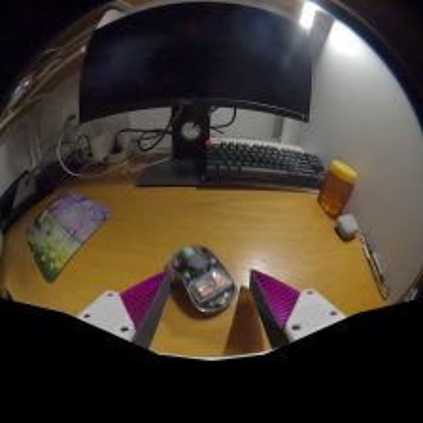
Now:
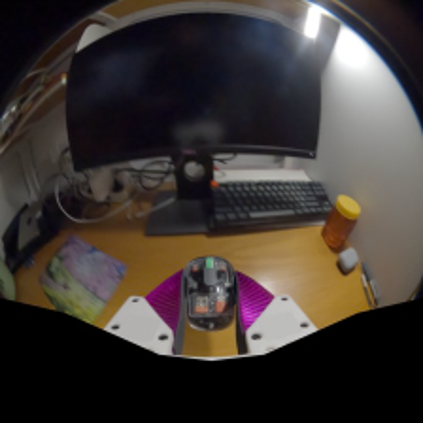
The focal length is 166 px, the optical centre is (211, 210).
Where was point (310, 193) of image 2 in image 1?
[305, 161]
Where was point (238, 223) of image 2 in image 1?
[229, 176]
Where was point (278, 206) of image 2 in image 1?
[271, 166]
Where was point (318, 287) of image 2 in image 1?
[315, 247]
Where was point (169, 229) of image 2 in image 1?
[160, 180]
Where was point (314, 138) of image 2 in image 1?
[306, 103]
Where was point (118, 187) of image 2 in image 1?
[117, 150]
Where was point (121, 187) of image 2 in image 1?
[120, 150]
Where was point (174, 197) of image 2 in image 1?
[169, 156]
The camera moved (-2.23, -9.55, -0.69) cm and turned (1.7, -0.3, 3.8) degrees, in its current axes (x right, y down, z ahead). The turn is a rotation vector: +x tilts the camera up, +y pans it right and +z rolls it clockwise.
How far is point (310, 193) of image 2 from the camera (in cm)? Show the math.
Match in image 1: (305, 161)
Lens distortion: too large to triangulate
Estimated depth ~ 41.7 cm
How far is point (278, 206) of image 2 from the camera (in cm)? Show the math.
Match in image 1: (271, 166)
Lens distortion: too large to triangulate
Estimated depth ~ 37.9 cm
